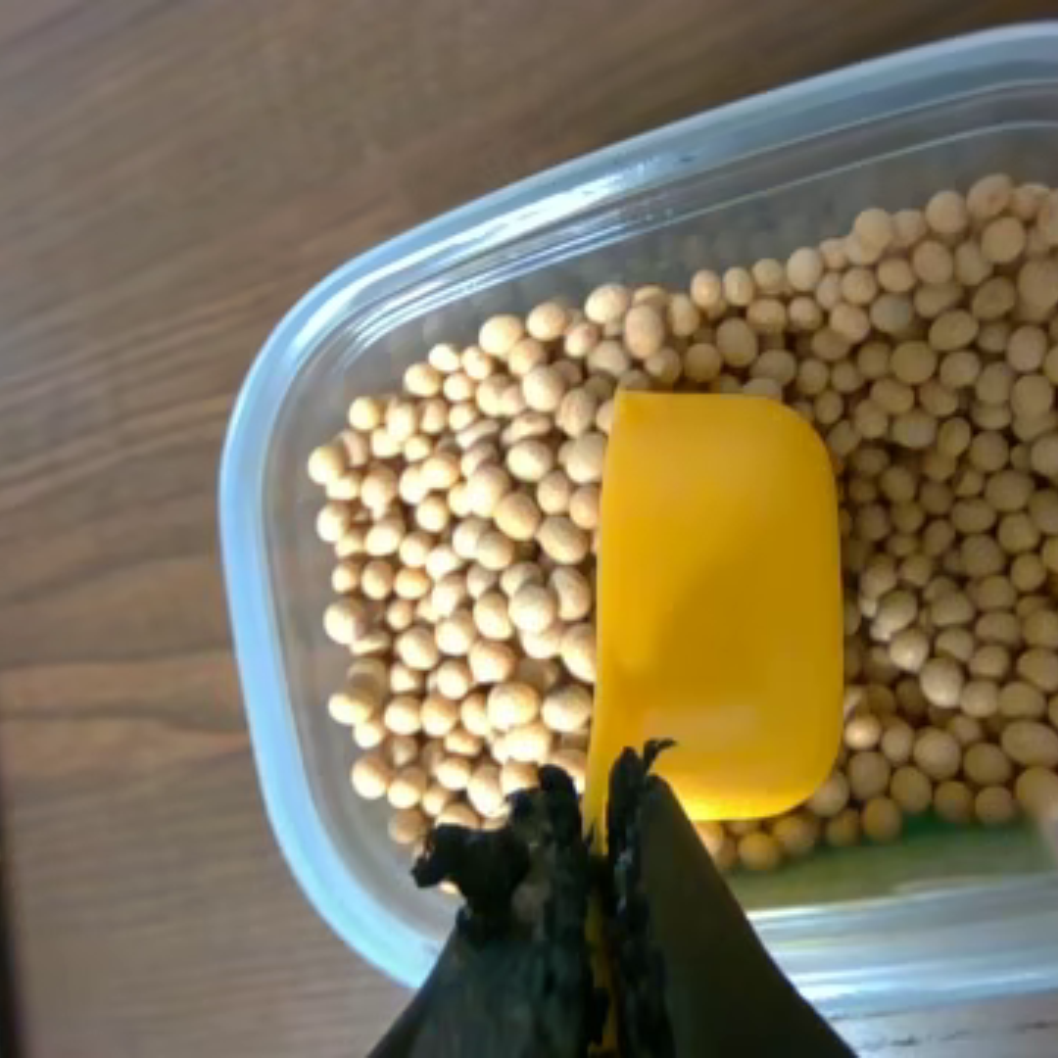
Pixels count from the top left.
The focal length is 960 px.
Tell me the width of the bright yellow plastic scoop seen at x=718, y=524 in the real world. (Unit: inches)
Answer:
1.3 inches
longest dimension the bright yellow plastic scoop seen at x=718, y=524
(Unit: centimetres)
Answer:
5.8 centimetres
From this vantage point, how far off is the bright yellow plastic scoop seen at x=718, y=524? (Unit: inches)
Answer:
5.1 inches
